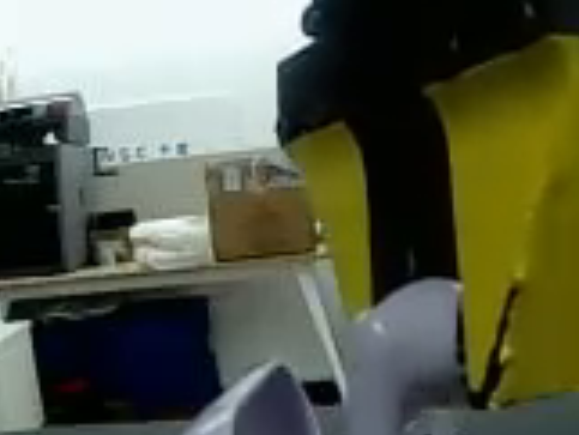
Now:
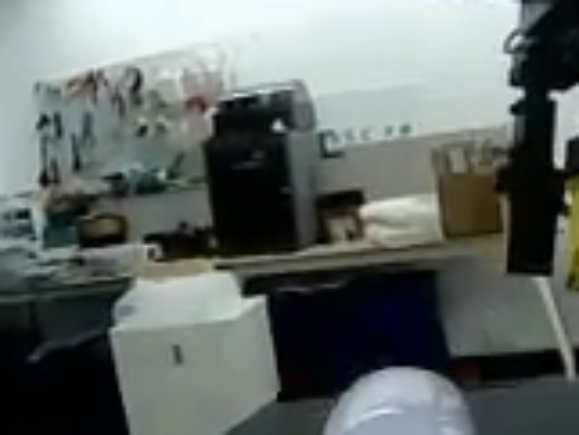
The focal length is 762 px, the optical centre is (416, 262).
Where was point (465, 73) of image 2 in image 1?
[246, 91]
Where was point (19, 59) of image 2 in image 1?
out of view
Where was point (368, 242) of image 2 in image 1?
[138, 265]
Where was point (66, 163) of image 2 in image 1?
out of view
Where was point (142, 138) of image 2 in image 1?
out of view
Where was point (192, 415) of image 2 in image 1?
out of view
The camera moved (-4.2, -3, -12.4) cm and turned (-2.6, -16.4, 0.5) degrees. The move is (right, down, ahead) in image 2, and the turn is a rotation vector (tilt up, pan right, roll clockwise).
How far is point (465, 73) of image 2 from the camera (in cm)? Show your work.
Same point in image 1: (246, 91)
Lens distortion: too large to triangulate
Depth by eye ≈ 317.0 cm
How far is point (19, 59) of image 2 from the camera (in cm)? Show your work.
Same point in image 1: out of view, so can't triangulate
Depth by eye ≈ 360.9 cm
